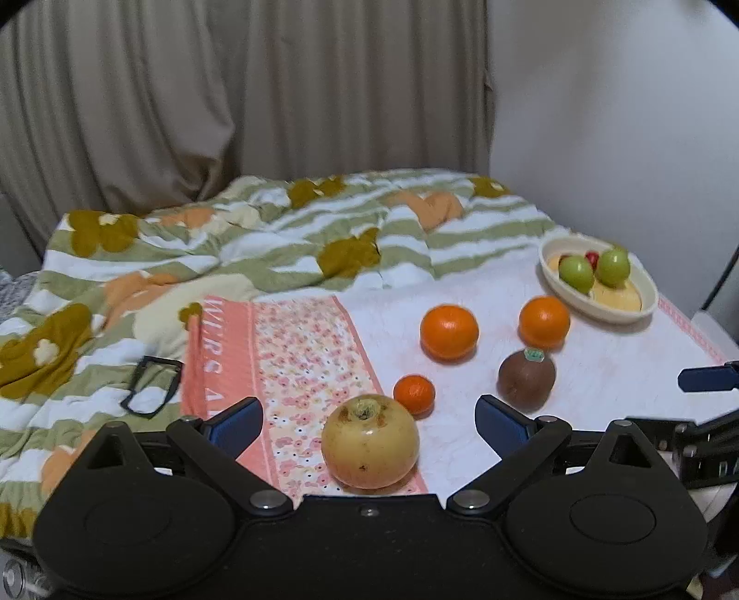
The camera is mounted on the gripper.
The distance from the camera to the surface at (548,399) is 12 inches.
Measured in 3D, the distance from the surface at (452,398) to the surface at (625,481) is 10 inches.
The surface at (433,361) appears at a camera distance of 13 inches.
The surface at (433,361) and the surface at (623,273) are 13 inches apart.
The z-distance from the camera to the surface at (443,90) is 49 inches.
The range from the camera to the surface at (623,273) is 16 inches.
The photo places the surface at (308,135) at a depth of 49 inches.
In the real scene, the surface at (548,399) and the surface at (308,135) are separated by 53 inches, point to point.
